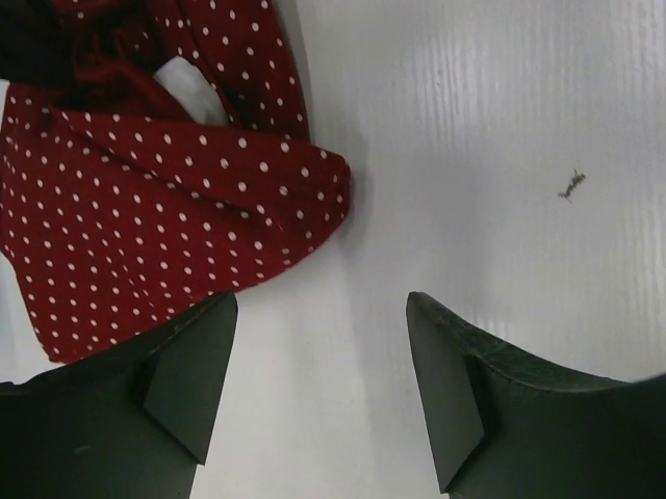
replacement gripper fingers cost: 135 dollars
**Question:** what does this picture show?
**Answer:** it's a view past two dark gripper fingers of a red polka dot fabric bunched up on a pale, flat surface.

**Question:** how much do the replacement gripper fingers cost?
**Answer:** 135 dollars

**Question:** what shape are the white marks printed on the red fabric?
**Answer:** round dots

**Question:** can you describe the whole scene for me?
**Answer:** a dark red fabric with white polka dots lies crumpled on a plain pale surface, with something white and something dark partly showing near the top left. two dark gripper fingers reach in from the bottom corners. there's also a small dark mark on the surface over to the right.

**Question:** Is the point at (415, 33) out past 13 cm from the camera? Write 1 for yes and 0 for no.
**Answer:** 1

